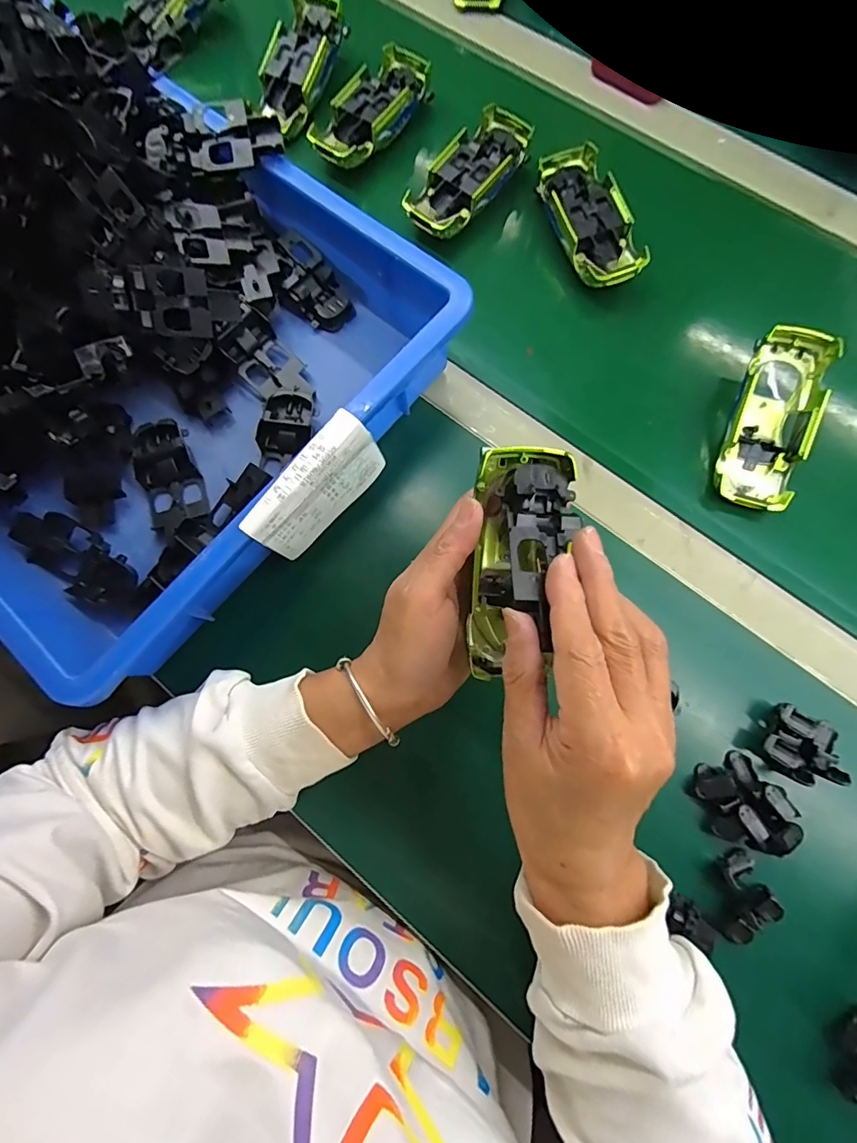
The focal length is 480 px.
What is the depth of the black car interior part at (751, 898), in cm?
29.2
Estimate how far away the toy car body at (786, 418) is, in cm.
36.5
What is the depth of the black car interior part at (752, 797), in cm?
30.4
